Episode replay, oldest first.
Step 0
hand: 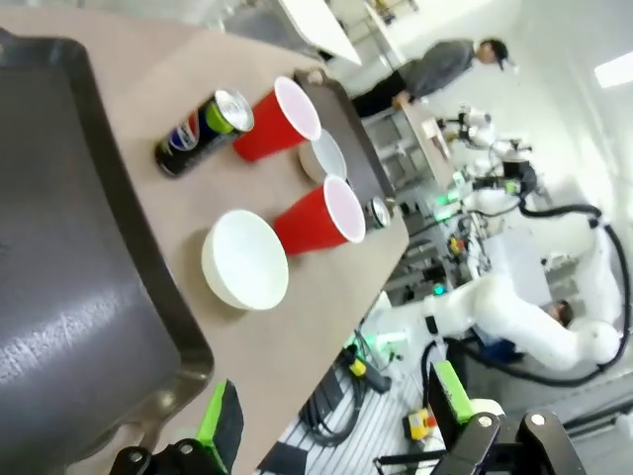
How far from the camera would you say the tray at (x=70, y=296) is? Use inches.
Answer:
The camera sees the tray at (x=70, y=296) at a depth of 9.9 inches.
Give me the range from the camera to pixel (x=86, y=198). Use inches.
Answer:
The image puts pixel (x=86, y=198) at a depth of 11.6 inches.
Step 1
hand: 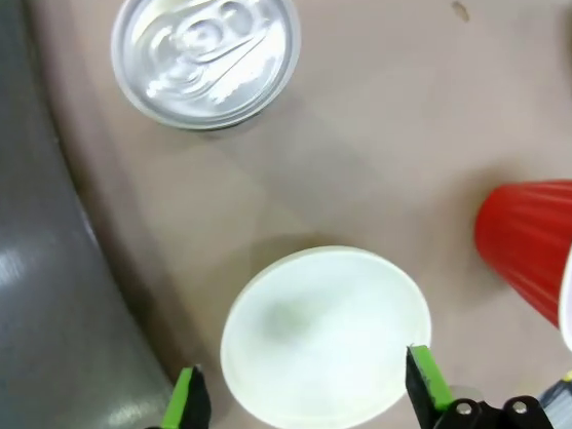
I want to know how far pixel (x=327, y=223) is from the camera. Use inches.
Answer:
Seen from the camera, pixel (x=327, y=223) lies at a depth of 8.6 inches.
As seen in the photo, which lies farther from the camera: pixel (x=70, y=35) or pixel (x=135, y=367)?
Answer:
Ranking pixel (x=70, y=35) and pixel (x=135, y=367) by depth, the farther comes out as pixel (x=135, y=367).
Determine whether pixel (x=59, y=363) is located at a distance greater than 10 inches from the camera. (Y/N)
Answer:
N
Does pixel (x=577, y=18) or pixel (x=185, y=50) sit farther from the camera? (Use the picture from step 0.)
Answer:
Comparing how far pixel (x=577, y=18) and pixel (x=185, y=50) are from the camera, the farther is pixel (x=577, y=18).
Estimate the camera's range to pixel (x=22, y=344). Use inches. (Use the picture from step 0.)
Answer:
The camera is separated from pixel (x=22, y=344) by 7.9 inches.
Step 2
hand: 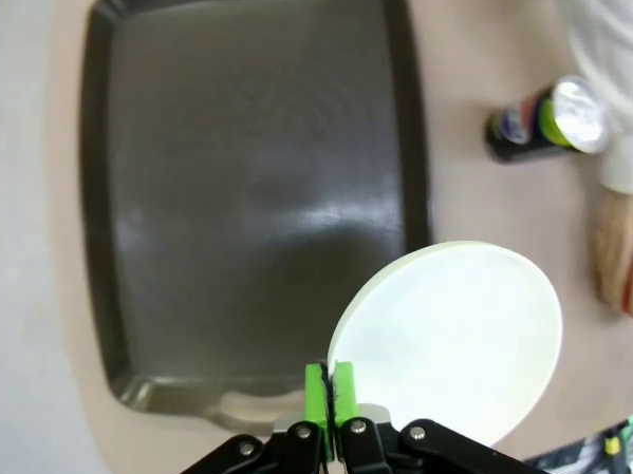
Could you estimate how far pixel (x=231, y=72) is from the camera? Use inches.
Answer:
The camera is separated from pixel (x=231, y=72) by 11.3 inches.
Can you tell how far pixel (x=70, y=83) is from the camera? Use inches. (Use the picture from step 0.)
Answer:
The camera is separated from pixel (x=70, y=83) by 11.6 inches.
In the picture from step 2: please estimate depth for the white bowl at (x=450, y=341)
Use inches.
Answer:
The white bowl at (x=450, y=341) lies at roughly 6.1 inches from the camera.
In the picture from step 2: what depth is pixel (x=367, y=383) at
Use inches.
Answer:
Pixel (x=367, y=383) appears at a camera distance of 6.2 inches.
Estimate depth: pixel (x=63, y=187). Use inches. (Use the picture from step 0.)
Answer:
Relative to the camera, pixel (x=63, y=187) sits at a depth of 10.7 inches.
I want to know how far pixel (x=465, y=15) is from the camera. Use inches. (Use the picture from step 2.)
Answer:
Measured from the camera, pixel (x=465, y=15) is 12.7 inches away.
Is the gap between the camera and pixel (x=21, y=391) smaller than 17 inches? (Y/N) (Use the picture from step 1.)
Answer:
Y
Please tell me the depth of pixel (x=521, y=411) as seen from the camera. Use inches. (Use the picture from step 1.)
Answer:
The scene depth at pixel (x=521, y=411) is 3.1 inches.
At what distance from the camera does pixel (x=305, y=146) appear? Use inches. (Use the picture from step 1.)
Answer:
By my estimate, pixel (x=305, y=146) is 8.1 inches from the camera.
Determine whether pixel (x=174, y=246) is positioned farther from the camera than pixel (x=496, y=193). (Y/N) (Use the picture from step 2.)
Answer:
N
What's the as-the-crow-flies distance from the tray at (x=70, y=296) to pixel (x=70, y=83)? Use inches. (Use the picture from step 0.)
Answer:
The Euclidean distance from the tray at (x=70, y=296) to pixel (x=70, y=83) measures 8.9 inches.
